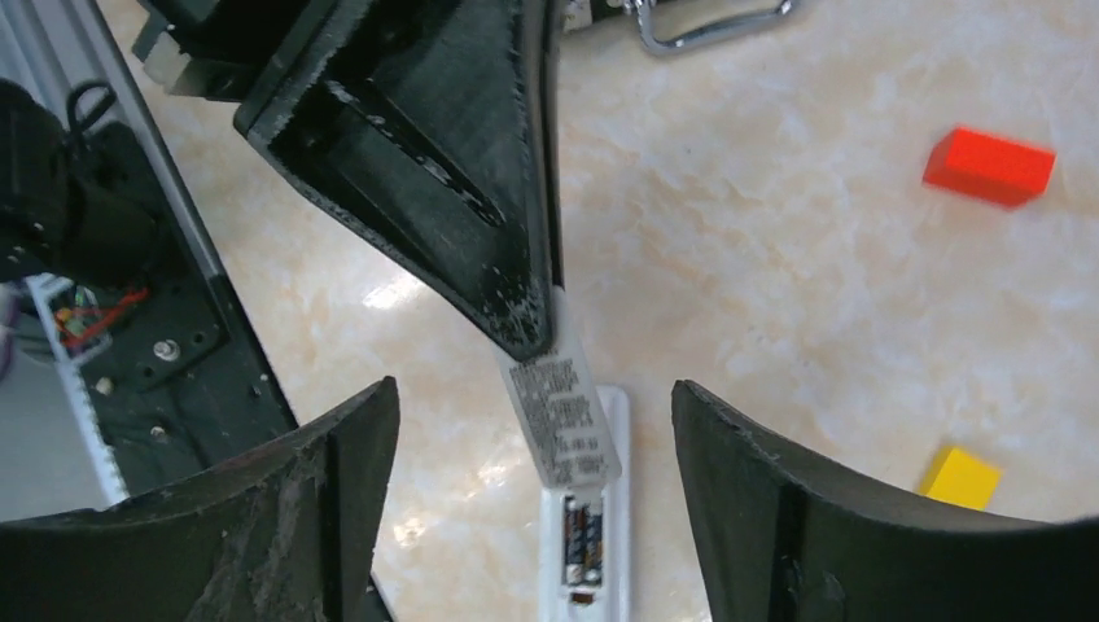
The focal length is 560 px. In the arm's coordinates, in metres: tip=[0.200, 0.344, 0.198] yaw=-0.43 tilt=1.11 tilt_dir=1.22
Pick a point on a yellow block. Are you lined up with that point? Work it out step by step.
Yellow block: at (963, 478)
Going straight down, the gripper lands at: (535, 392)
Gap right in the image ≈ 0.189 m
Gap up in the image ≈ -0.029 m
Image right, in the arm's axes = (cos(yaw), sin(yaw)) = (cos(-0.43), sin(-0.43)) = (0.909, -0.417)
Image up, in the arm's axes = (-sin(yaw), cos(yaw)) = (0.417, 0.909)
Move = gap right · image right + gap up · image up = 0.189 · (0.909, -0.417) + (-0.029) · (0.417, 0.909) = (0.160, -0.105) m
Target = tip + move = (0.200, 0.344) + (0.160, -0.105) = (0.360, 0.239) m
Distance to move = √(0.160² + (-0.105)²) = 0.191 m
Lined up (within 0.02 m)? 0.191 ≥ 0.02, so no
